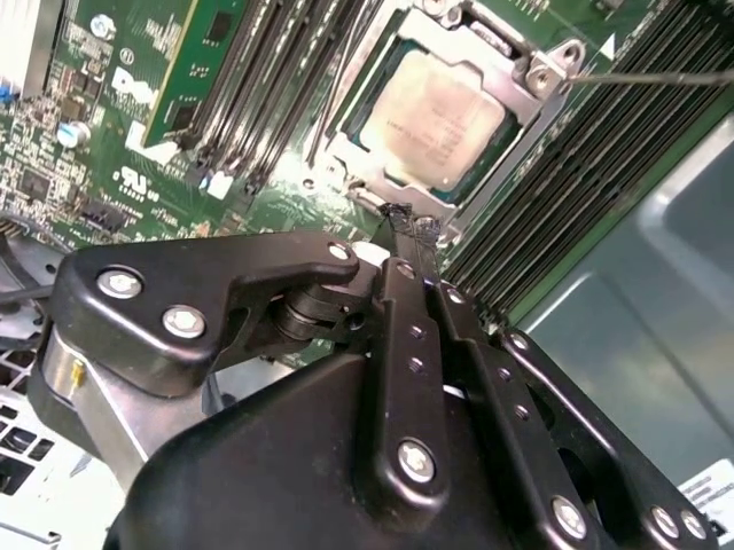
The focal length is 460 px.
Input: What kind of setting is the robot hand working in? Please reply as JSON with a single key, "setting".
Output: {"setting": "inside an open computer, over a green circuit board"}
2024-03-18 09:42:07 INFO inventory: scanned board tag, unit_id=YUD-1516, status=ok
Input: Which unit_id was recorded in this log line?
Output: YUD-1516
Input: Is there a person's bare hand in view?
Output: No, only a robotic one.
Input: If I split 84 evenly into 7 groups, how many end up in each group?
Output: Each group gets 12, since 84 divided by 7 is 12.
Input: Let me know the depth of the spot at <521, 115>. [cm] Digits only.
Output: 17
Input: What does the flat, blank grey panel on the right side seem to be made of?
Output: Sheet metal
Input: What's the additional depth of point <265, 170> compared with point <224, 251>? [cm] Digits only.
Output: 9
